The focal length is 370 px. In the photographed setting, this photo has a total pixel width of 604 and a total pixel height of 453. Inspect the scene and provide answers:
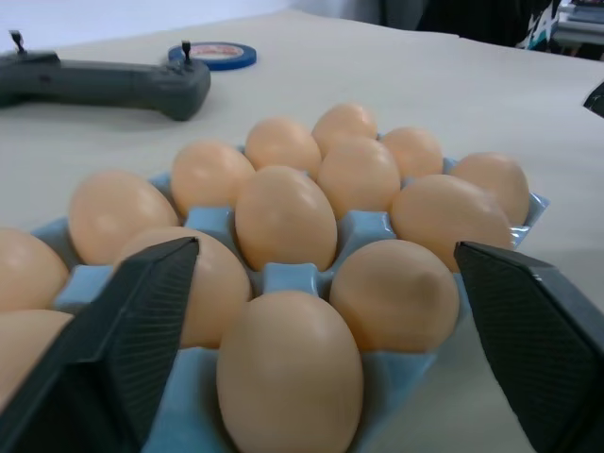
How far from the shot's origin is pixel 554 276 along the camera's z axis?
0.072 meters

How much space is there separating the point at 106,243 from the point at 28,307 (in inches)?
1.27

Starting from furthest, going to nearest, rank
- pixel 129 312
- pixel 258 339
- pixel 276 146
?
pixel 276 146, pixel 258 339, pixel 129 312

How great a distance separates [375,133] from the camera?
0.218 meters

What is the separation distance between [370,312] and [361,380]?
0.067ft

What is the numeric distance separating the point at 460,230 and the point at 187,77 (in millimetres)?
281

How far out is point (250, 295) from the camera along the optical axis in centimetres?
12.6

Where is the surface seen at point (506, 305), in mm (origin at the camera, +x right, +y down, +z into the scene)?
(43, 16, 77)

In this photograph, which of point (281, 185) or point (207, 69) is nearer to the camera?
point (281, 185)

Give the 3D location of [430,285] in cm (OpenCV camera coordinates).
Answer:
(3.8, 1.7, 10.8)

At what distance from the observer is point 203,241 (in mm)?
121

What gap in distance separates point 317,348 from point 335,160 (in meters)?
0.106

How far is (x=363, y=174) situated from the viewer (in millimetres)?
167

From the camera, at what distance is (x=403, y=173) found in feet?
0.621

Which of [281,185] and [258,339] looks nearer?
[258,339]

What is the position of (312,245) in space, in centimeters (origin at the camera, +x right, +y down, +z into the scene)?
(0.4, 0.7, 13.9)

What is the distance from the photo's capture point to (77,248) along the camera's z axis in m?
0.145

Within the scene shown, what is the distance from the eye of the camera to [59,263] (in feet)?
0.447

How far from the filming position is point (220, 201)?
6.48 inches

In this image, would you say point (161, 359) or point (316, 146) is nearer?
point (161, 359)

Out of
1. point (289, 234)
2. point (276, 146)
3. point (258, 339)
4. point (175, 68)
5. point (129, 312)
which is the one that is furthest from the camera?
point (175, 68)

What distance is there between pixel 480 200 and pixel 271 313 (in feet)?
0.308

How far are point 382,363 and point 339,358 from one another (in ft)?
0.061
